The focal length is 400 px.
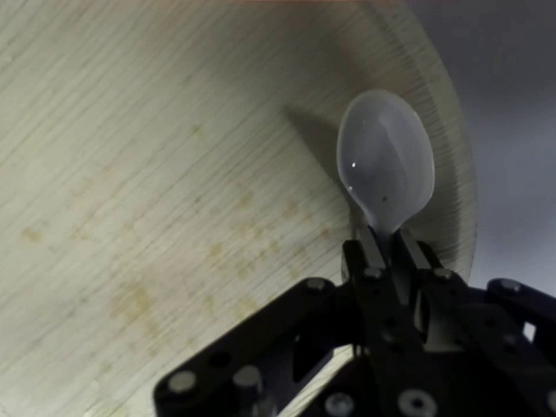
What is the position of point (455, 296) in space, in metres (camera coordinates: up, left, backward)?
(-0.026, -0.052, -0.112)

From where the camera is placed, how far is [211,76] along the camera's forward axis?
17.0 cm

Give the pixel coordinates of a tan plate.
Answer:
[161, 161]

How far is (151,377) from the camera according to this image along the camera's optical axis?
7.70 inches

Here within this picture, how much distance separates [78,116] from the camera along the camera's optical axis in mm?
178

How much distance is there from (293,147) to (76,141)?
95 mm

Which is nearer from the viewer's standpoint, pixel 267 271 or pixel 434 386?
pixel 434 386

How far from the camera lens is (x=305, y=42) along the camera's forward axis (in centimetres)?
16.3

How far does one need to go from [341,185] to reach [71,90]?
0.403 feet

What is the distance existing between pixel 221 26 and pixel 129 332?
0.144 m

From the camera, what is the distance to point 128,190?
0.603ft

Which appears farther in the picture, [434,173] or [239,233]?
[239,233]

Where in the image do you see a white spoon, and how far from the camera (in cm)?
(387, 153), 16.1 cm

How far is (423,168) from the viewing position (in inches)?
6.26

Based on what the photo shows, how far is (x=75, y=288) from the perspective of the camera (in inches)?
7.59

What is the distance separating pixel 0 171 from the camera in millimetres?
187

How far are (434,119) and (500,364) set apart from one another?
11.2 centimetres

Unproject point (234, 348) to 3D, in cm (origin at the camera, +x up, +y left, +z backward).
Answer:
(-3.3, 1.0, -9.4)

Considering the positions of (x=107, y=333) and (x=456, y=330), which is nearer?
(x=456, y=330)
